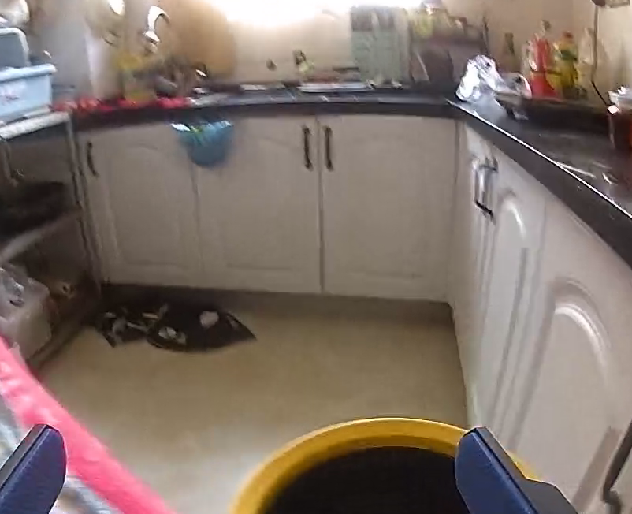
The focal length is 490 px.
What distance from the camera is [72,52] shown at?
1.66 m

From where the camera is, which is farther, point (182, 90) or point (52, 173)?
point (182, 90)

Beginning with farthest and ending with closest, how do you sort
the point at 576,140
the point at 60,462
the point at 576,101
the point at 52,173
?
the point at 52,173
the point at 576,101
the point at 576,140
the point at 60,462

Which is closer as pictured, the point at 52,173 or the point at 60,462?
the point at 60,462

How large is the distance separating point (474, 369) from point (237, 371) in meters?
0.70

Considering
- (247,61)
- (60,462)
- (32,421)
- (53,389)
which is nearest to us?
(60,462)

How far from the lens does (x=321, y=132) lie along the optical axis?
1411 mm

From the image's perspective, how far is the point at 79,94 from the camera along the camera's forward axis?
1.73 m

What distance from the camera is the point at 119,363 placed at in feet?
4.62

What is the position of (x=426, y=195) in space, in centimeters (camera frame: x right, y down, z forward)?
(33.6, -18.6, 143.3)

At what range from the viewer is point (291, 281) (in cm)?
162.5

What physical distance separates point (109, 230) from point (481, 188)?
128.3 cm

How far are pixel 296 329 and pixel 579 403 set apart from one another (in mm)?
1233

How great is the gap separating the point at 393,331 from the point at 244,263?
0.55 metres

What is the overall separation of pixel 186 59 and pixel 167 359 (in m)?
1.23

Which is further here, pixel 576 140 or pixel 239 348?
pixel 239 348

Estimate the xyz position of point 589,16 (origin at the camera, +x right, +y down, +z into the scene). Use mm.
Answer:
(1028, -895, 1417)

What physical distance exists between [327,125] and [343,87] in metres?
0.23

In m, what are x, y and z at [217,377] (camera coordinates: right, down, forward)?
(-0.286, 0.350, 1.362)

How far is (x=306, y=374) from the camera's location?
1376mm

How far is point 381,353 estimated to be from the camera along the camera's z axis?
1465mm

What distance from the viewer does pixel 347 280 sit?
159.3 cm

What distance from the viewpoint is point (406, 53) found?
175.4 cm
